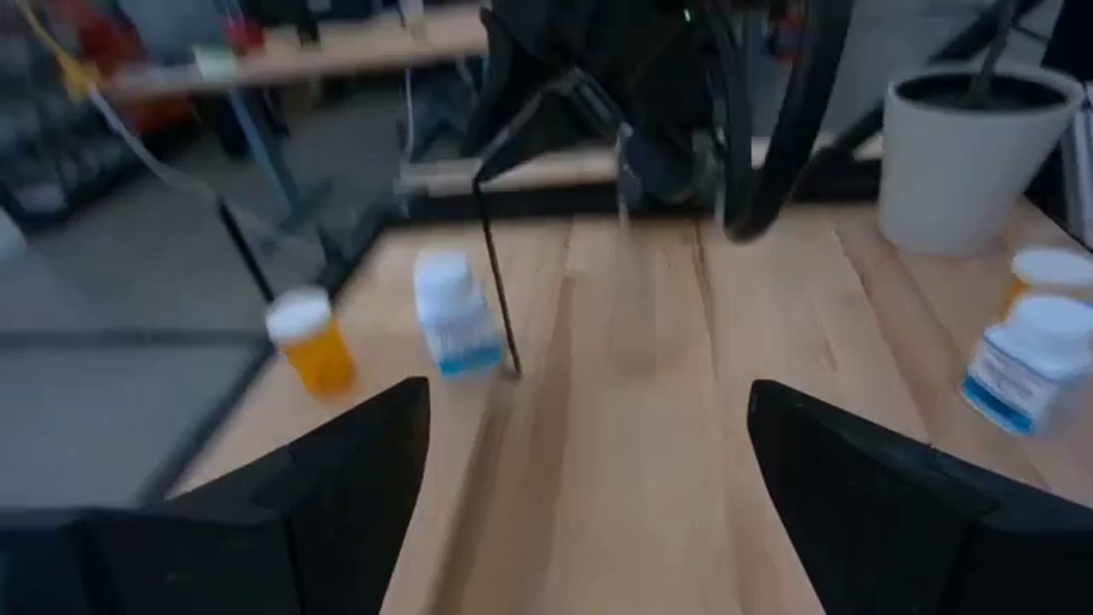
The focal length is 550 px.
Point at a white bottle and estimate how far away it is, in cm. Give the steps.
Location: (1030, 368)
Edges: (1004, 427), (1062, 298)
Size in the image = sqrt((1062 - 1004)**2 + (427 - 298)**2) = 141 px
Physical size ~ 9.0 cm
Depth = focal length * physical size / size in the image = 550 * 9.0 / 141 = 35.1 cm
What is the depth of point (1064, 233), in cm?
51.9
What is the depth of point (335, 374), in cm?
41.5
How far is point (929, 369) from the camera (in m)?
0.414
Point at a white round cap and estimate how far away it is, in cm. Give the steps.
Location: (441, 270)
Edges: (415, 275), (472, 275)
Size in the image = 472 - 415 = 57 px
Physical size ~ 3.9 cm
Depth = focal length * physical size / size in the image = 550 * 3.9 / 57 = 37.6 cm
